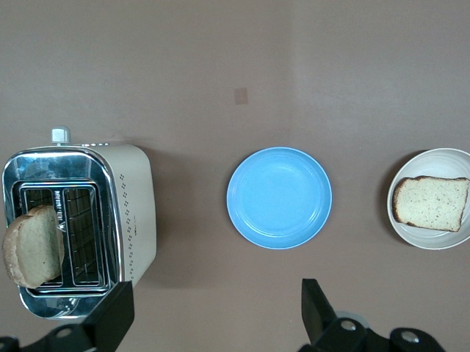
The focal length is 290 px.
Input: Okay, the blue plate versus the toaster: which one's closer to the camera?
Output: toaster
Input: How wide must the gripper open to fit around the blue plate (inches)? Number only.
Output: 7.8
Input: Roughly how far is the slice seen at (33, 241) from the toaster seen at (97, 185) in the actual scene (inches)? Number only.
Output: 4.4
